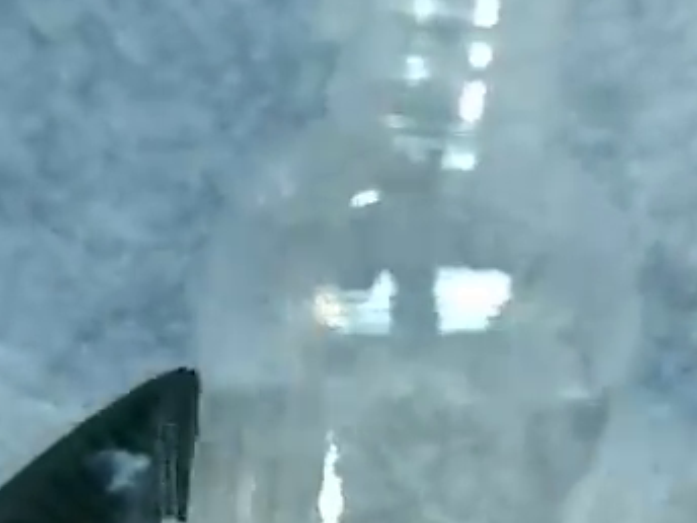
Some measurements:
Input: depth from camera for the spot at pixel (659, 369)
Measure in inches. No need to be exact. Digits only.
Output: 5
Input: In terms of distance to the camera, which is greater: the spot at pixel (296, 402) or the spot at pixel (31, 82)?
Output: spot at pixel (296, 402)
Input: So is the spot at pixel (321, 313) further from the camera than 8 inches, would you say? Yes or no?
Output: no
